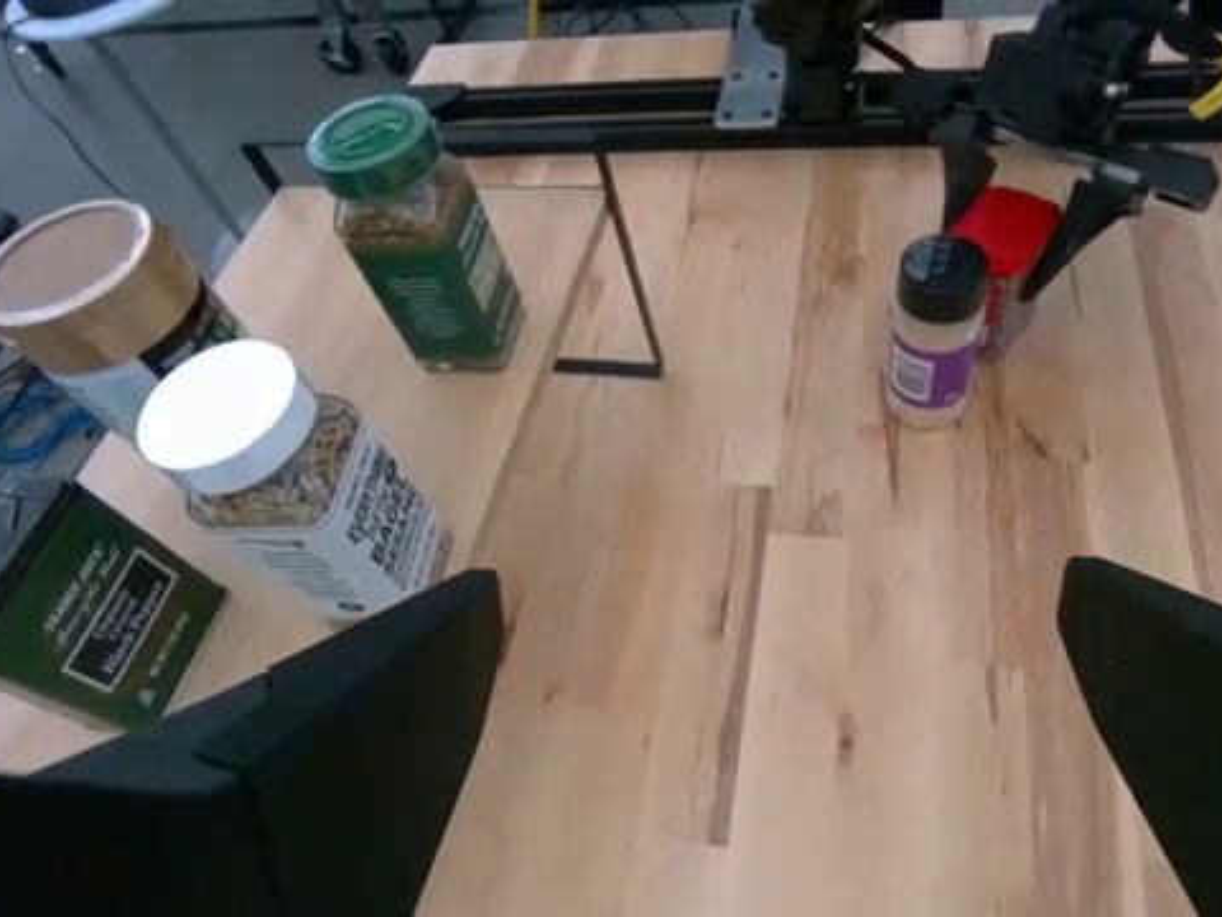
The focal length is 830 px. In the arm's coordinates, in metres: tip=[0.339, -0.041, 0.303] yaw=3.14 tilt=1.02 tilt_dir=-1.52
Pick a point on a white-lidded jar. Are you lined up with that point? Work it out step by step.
White-lidded jar: at (268, 447)
Spot straight below the gripper: below the image
Error right in the image ≈ -0.132 m
Error up in the image ≈ 0.087 m
Image right, in the arm's axes = (cos(yaw), sin(yaw)) = (cos(3.14), sin(3.14)) = (-1.000, 0.002)
Image up, in the arm's axes = (-sin(yaw), cos(yaw)) = (-0.002, -1.000)
Move = error right × image right + error up × image up = -0.132 × (-1.000, 0.002) + 0.087 × (-0.002, -1.000) = (0.132, -0.087) m
New position = tip + move = (0.339, -0.041) + (0.132, -0.087) = (0.471, -0.128) m
Distance to move = √(0.132² + (-0.087)²) = 0.158 m
Lined up (within 0.02 m)? 0.158 ≥ 0.02, so no
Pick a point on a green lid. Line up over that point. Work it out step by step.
Green lid: at (375, 141)
Spot straight below the gripper: below the image
Error right in the image ≈ -0.128 m
Error up in the image ≈ 0.212 m
Image right, in the arm's axes = (cos(yaw), sin(yaw)) = (cos(3.14), sin(3.14)) = (-1.000, 0.002)
Image up, in the arm's axes = (-sin(yaw), cos(yaw)) = (-0.002, -1.000)
Move = error right × image right + error up × image up = -0.128 × (-1.000, 0.002) + 0.212 × (-0.002, -1.000) = (0.128, -0.212) m
New position = tip + move = (0.339, -0.041) + (0.128, -0.212) = (0.467, -0.253) m
Distance to move = √(0.128² + (-0.212)²) = 0.248 m
Lined up to begin with (within 0.02 m)? 0.248 ≥ 0.02, so no
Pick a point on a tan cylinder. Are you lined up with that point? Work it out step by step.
Tan cylinder: at (92, 294)
Spot straight below the gripper: below the image
Error right in the image ≈ -0.203 m
Error up in the image ≈ 0.145 m
Image right, in the arm's axes = (cos(yaw), sin(yaw)) = (cos(3.14), sin(3.14)) = (-1.000, 0.002)
Image up, in the arm's axes = (-sin(yaw), cos(yaw)) = (-0.002, -1.000)
Move = error right × image right + error up × image up = -0.203 × (-1.000, 0.002) + 0.145 × (-0.002, -1.000) = (0.203, -0.145) m
New position = tip + move = (0.339, -0.041) + (0.203, -0.145) = (0.542, -0.186) m
Distance to move = √(0.203² + (-0.145)²) = 0.249 m
Lined up (within 0.02 m)? 0.249 ≥ 0.02, so no
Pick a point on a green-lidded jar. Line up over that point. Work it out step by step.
Green-lidded jar: at (413, 227)
Spot straight below the gripper: below the image
Error right in the image ≈ -0.122 m
Error up in the image ≈ 0.199 m
Image right, in the arm's axes = (cos(yaw), sin(yaw)) = (cos(3.14), sin(3.14)) = (-1.000, 0.002)
Image up, in the arm's axes = (-sin(yaw), cos(yaw)) = (-0.002, -1.000)
Move = error right × image right + error up × image up = -0.122 × (-1.000, 0.002) + 0.199 × (-0.002, -1.000) = (0.122, -0.199) m
New position = tip + move = (0.339, -0.041) + (0.122, -0.199) = (0.461, -0.240) m
Distance to move = √(0.122² + (-0.199)²) = 0.233 m
Lined up to begin with (within 0.02 m)? 0.233 ≥ 0.02, so no
